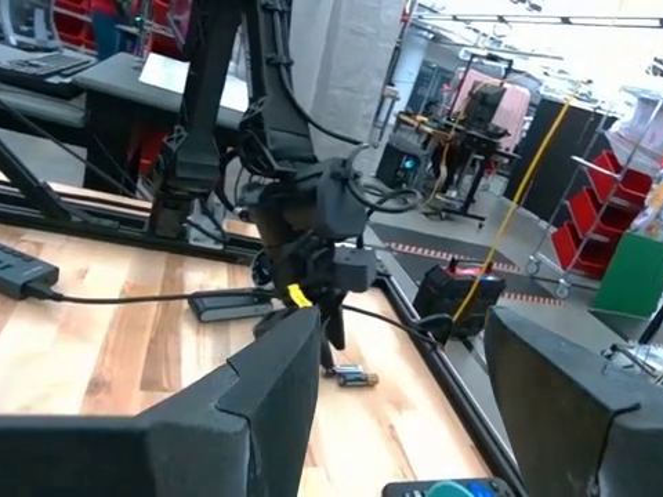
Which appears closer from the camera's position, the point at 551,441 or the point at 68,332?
the point at 551,441

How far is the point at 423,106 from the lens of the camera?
5.374m

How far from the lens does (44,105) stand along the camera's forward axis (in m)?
0.927

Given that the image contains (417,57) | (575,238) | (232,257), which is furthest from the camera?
(417,57)

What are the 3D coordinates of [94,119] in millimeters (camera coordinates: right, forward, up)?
(-494, 961, 270)

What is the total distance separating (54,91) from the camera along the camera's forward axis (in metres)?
0.997

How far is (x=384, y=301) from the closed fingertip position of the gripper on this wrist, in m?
0.656

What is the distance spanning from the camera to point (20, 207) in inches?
24.98

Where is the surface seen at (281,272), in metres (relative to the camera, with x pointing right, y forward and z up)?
(-0.053, 0.485, -0.026)

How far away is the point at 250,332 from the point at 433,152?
500.2cm

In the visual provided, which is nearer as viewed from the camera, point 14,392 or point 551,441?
point 551,441

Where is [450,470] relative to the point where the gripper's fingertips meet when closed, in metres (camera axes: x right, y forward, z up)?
(0.107, 0.343, -0.211)

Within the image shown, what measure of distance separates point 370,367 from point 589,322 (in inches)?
145.24

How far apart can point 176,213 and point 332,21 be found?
185.8 centimetres

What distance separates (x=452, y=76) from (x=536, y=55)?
94.4 cm

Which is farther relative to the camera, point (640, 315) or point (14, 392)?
point (640, 315)

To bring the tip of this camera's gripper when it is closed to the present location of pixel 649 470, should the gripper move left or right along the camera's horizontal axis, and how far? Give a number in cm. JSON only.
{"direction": "right", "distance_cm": 1.9}

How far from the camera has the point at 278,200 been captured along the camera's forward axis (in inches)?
18.09

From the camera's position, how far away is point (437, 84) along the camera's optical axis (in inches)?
207.81

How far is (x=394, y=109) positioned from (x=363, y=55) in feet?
10.798

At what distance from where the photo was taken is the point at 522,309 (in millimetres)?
3390

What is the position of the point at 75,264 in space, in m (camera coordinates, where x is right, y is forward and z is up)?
(-0.325, 0.584, -0.020)

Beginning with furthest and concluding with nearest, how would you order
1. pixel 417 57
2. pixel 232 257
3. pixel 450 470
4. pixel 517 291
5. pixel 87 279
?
pixel 417 57 → pixel 517 291 → pixel 232 257 → pixel 87 279 → pixel 450 470

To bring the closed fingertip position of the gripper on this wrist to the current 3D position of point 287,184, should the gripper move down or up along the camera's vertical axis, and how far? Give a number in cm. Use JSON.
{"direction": "up", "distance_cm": 8.4}

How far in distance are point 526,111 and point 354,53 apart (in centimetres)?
347.0

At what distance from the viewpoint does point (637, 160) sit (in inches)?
141.86

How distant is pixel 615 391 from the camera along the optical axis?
0.199 ft
